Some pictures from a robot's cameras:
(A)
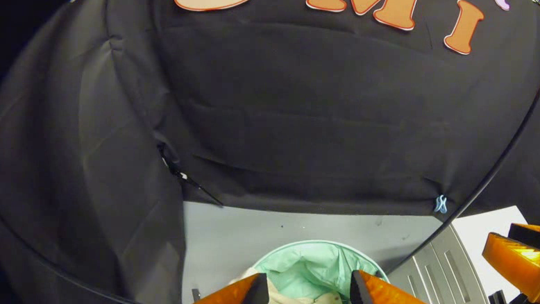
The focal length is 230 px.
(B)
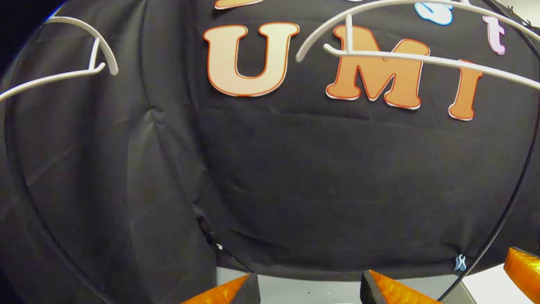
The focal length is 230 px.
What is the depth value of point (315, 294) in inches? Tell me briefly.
The camera sees point (315, 294) at a depth of 36 in.
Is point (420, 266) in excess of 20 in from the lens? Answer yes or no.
Yes.
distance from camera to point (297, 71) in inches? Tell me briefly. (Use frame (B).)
Seen from the camera, point (297, 71) lies at a depth of 27 in.
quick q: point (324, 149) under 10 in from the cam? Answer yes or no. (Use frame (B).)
No.
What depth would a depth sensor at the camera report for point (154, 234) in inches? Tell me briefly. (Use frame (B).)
Point (154, 234) appears at a camera distance of 28 in.
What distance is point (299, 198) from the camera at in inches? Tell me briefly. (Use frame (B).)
Point (299, 198) is at a depth of 33 in.
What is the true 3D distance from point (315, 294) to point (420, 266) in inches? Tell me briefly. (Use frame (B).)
Straight-line distance, point (315, 294) to point (420, 266): 24 in.
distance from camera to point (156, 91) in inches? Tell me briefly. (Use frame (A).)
In camera coordinates, point (156, 91) has a depth of 28 in.
